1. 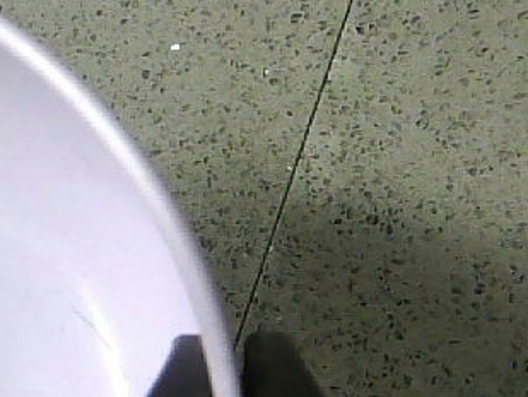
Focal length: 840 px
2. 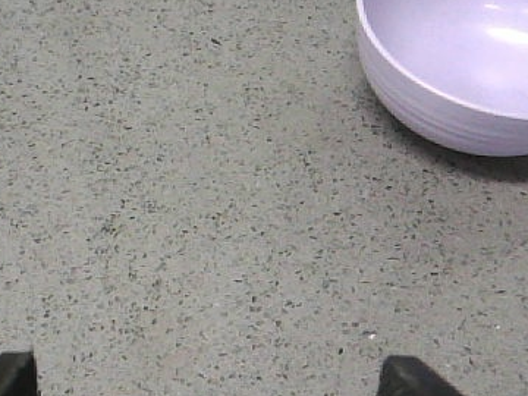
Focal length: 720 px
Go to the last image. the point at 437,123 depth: 325 mm.
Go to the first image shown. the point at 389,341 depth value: 258 mm.
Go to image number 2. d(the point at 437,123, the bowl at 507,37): 99 mm.
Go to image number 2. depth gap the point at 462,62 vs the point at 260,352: 99 mm.
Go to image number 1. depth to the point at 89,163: 133 mm.
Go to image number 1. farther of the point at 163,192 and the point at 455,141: The point at 455,141.
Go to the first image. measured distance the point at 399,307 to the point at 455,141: 56 mm.
